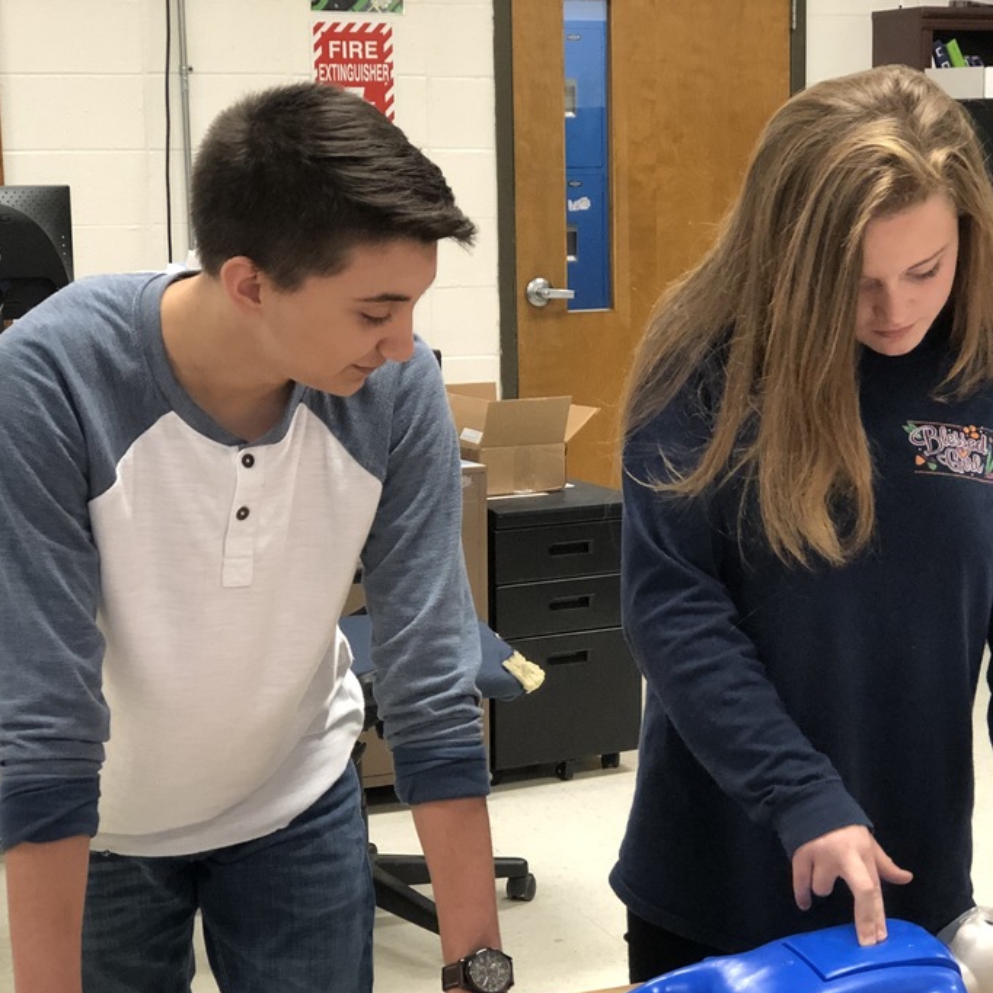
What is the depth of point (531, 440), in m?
3.941
